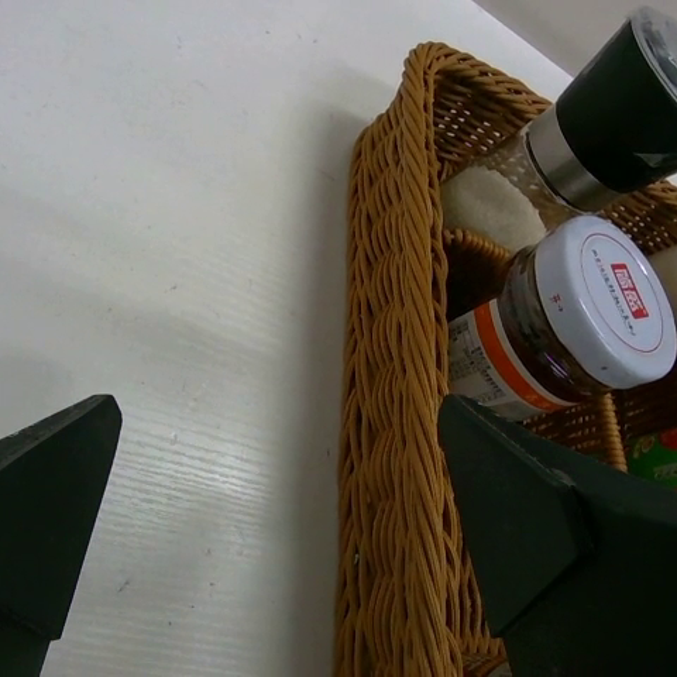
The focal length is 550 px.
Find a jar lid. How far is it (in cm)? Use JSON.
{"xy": [604, 299], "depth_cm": 17.8}
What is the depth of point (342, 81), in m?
0.327
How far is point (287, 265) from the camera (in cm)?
25.4
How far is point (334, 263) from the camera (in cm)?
26.9
